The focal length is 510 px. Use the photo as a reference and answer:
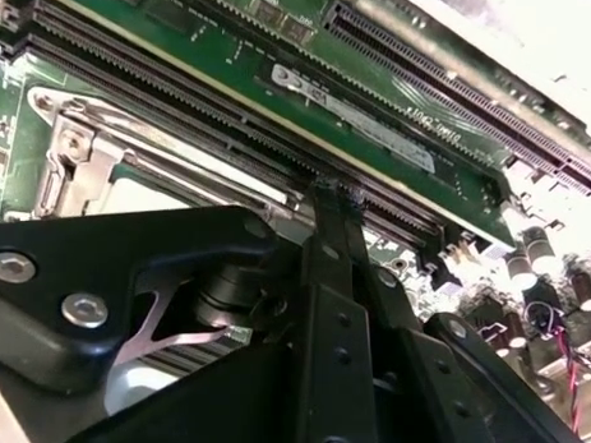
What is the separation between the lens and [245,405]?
7.2 centimetres

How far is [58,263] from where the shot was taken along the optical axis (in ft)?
0.255

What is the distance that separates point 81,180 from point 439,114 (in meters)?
0.110

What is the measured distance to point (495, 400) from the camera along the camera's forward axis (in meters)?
0.099

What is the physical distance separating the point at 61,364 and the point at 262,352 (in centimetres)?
3.1

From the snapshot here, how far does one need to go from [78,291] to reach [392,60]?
0.088 meters

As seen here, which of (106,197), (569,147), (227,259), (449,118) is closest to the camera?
(569,147)

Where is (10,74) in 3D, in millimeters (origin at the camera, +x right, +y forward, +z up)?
(-82, 146, 42)

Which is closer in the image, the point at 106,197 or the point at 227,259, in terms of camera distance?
the point at 227,259

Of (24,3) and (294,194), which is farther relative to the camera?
(294,194)

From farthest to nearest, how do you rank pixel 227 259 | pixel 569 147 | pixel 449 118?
pixel 449 118 → pixel 227 259 → pixel 569 147

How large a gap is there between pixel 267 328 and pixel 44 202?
10.6 centimetres

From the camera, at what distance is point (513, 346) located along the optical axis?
0.606 feet

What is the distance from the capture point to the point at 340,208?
14.5 cm

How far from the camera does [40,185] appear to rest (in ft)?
0.544

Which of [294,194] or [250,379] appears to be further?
[294,194]

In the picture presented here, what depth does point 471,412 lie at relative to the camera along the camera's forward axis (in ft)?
0.265

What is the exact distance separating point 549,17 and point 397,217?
112mm

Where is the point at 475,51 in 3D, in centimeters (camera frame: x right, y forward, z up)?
(2.2, 6.2, 2.0)

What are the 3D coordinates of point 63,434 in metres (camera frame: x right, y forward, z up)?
(-0.030, 0.064, -0.028)

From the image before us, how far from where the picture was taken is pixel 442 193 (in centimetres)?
12.6

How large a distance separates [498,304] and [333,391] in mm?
132

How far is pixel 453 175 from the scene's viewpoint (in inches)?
5.38
